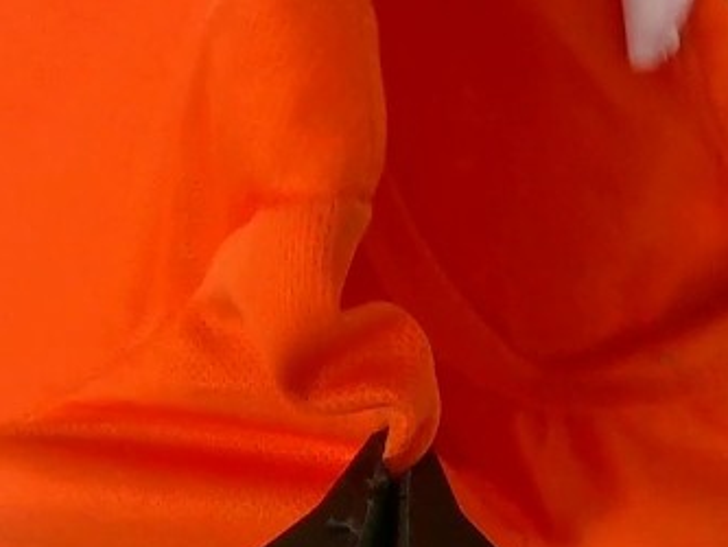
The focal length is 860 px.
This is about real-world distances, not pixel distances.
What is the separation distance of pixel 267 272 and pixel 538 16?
0.084 m

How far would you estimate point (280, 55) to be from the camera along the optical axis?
0.555 ft

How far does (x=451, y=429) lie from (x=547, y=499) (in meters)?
0.029

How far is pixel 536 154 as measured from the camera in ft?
0.637

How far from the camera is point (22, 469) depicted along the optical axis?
0.698ft

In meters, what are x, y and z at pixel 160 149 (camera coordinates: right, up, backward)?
(-0.054, 0.033, -0.240)

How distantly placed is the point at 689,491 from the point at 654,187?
70 mm

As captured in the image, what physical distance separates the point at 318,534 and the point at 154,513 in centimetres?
11.0

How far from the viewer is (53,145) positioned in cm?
25.8

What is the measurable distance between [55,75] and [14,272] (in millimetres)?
62

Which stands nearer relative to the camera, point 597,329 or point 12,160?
point 597,329

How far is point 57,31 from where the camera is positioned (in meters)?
0.251

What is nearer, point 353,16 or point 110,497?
point 353,16

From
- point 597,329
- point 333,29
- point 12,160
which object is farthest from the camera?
point 12,160

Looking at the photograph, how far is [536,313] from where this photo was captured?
0.198 metres

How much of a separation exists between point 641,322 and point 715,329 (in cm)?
1.6

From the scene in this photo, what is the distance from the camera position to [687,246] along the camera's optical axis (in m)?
0.182

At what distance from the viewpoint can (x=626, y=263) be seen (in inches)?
7.44

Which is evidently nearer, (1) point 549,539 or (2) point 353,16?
(2) point 353,16

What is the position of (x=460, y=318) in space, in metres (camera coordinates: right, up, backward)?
(0.023, -0.011, -0.205)

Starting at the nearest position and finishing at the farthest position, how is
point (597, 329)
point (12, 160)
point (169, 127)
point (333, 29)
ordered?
point (333, 29) → point (597, 329) → point (169, 127) → point (12, 160)

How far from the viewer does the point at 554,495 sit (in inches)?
7.96

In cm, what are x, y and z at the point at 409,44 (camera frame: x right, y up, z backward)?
(1.1, 5.3, -20.3)
